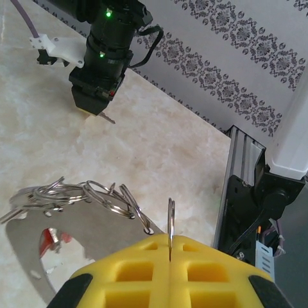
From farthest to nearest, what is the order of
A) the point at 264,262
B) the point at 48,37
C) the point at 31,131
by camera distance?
the point at 48,37 → the point at 264,262 → the point at 31,131

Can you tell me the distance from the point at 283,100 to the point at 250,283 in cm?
66.7

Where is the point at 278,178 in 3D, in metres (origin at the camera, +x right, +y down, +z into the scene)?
(0.187, 0.036, 0.369)

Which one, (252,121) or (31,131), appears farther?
(252,121)

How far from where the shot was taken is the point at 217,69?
641 mm

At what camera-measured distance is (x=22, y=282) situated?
264 millimetres

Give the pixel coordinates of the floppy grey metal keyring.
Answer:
[171,220]

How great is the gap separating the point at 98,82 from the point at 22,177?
167 millimetres

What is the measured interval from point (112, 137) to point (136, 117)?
89 millimetres

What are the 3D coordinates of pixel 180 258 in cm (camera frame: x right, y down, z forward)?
(0.8, 3.0, 7.3)

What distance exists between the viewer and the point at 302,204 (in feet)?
2.010

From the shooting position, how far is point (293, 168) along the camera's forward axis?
35.7 centimetres

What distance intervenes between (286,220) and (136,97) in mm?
435

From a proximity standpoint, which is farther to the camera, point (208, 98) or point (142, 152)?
point (208, 98)

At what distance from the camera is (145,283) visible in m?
0.061

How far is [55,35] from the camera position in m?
0.581

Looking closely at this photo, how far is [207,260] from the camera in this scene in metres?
0.071

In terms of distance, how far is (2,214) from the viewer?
29.6cm
